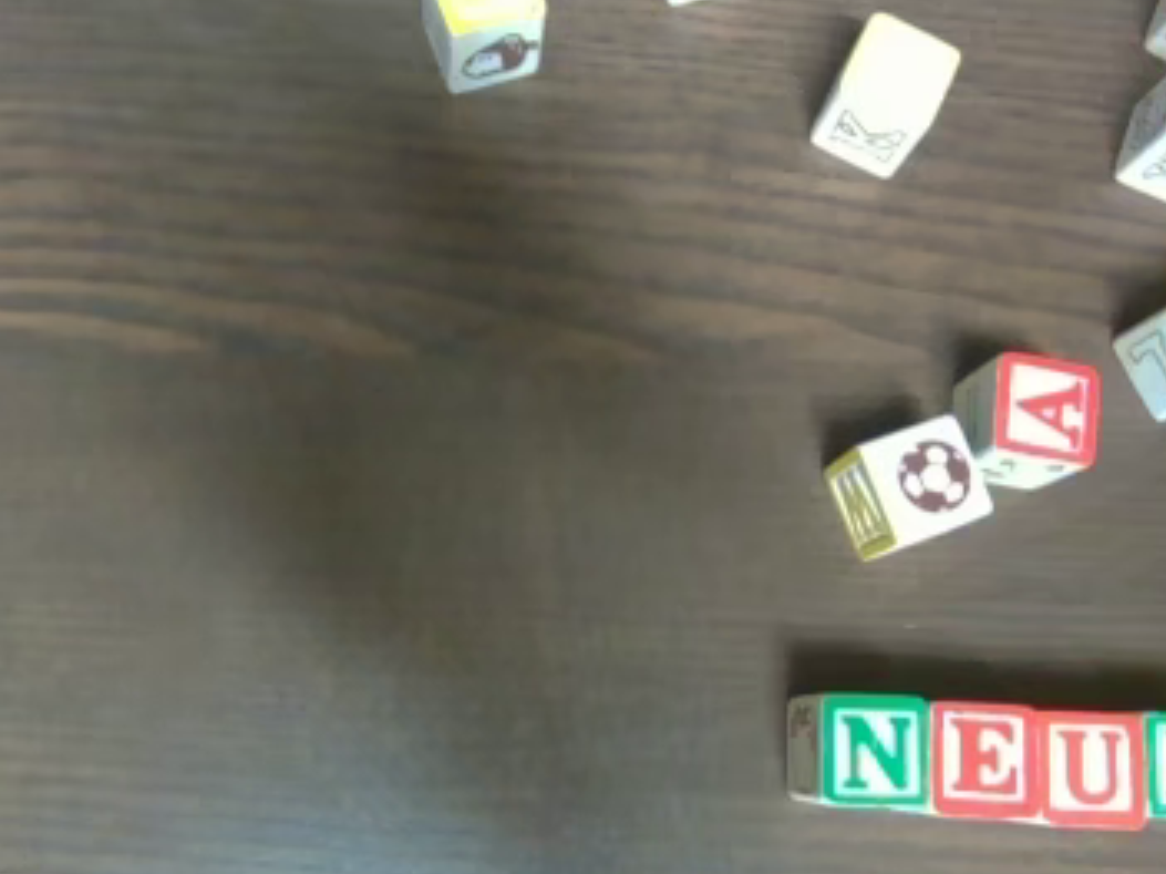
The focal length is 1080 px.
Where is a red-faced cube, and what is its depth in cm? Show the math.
Position in the image: (1031, 397)
Edge pixels: (1026, 353), (1026, 486)
Apparent span = 486 - 353 = 133 px
Real span ≈ 3.8 cm
Distance = focal length · real span / apparent span = 1080 · 3.8 / 133 = 30.9 cm
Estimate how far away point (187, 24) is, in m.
0.339
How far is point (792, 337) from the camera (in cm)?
33.5
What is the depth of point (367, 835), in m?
0.301
